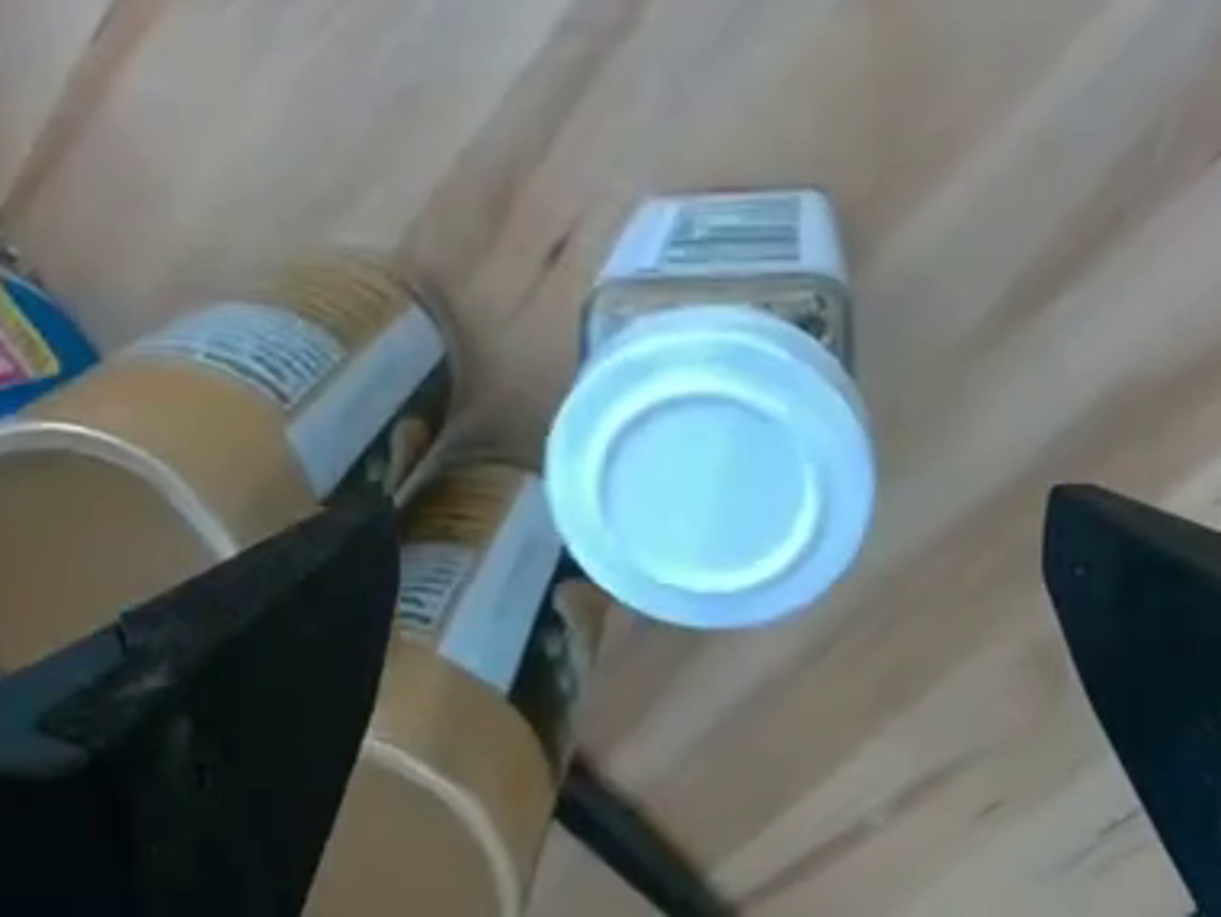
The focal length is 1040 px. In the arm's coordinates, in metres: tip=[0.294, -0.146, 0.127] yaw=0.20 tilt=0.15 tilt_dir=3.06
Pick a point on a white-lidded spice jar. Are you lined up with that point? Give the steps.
White-lidded spice jar: at (709, 437)
Spot straight below the gripper: (722, 432)
Error right in the image ≈ -0.002 m
Error up in the image ≈ -0.002 m
Image right, in the arm's axes = (cos(yaw), sin(yaw)) = (cos(0.20), sin(0.20)) = (0.980, 0.199)
Image up, in the arm's axes = (-sin(yaw), cos(yaw)) = (-0.199, 0.980)
Move = error right · image right + error up · image up = -0.002 · (0.980, 0.199) + (-0.002) · (-0.199, 0.980) = (-0.002, -0.002) m
New position = tip + move = (0.294, -0.146) + (-0.002, -0.002) = (0.292, -0.148) m
Length of the move = √((-0.002)² + (-0.002)²) = 0.003 m
Lined up (within 0.02 m)? 0.003 < 0.02, so yes
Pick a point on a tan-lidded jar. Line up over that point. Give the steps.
Tan-lidded jar: at (267, 408)
Spot straight below the gripper: (722, 432)
Error right in the image ≈ -0.078 m
Error up in the image ≈ -0.011 m (as if seen from straight overhead; perspective puts the point's pixel above the landing spot)
Image right, in the arm's axes = (cos(yaw), sin(yaw)) = (cos(0.20), sin(0.20)) = (0.980, 0.199)
Image up, in the arm's axes = (-sin(yaw), cos(yaw)) = (-0.199, 0.980)
Move = error right · image right + error up · image up = -0.078 · (0.980, 0.199) + (-0.011) · (-0.199, 0.980) = (-0.074, -0.026) m
New position = tip + move = (0.294, -0.146) + (-0.074, -0.026) = (0.220, -0.172) m
Length of the move = √((-0.074)² + (-0.026)²) = 0.078 m
Already lined up (within 0.02 m)? 0.078 ≥ 0.02, so no
